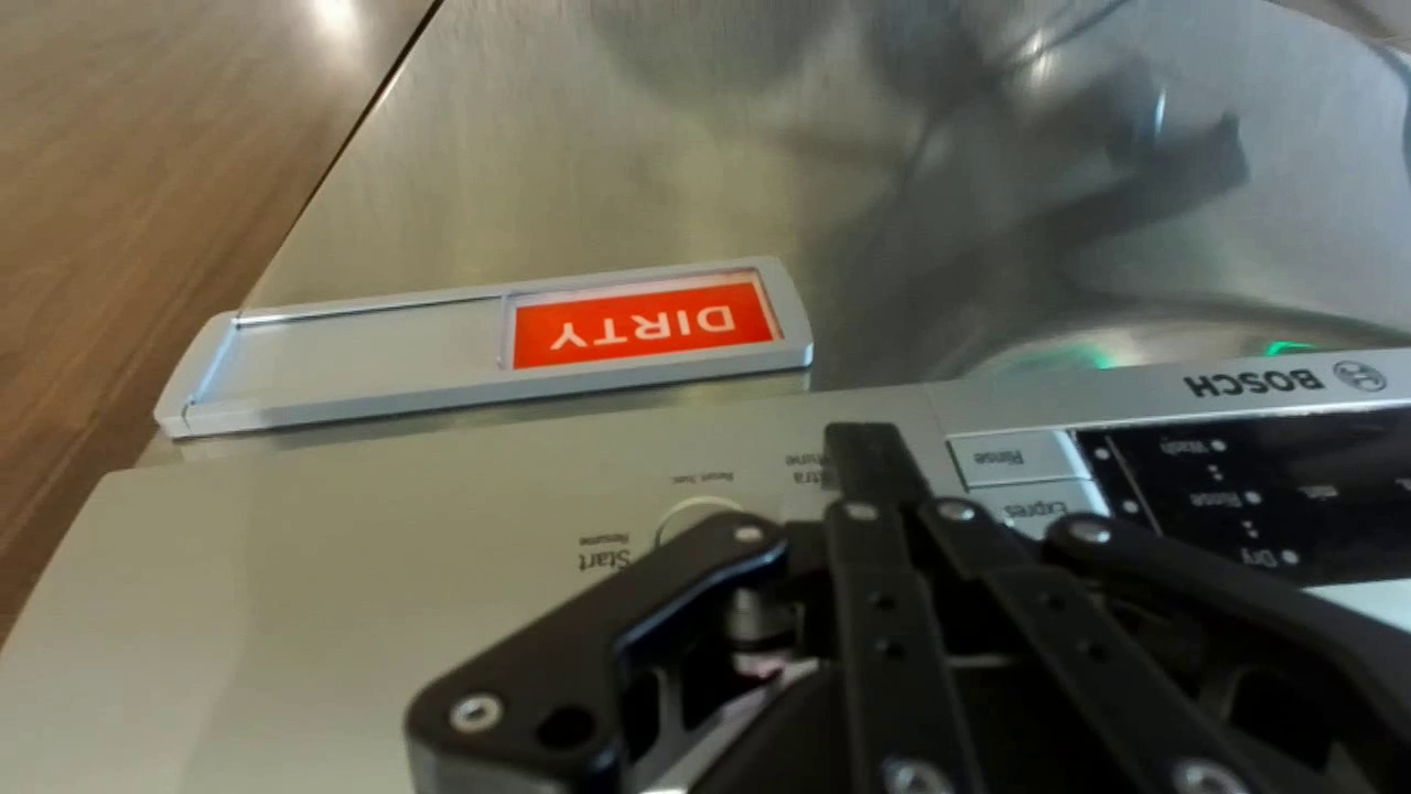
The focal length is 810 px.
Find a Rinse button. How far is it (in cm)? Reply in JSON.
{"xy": [1009, 459], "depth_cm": 18.5}
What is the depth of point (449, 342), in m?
0.23
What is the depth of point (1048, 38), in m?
0.51
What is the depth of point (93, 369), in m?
0.26
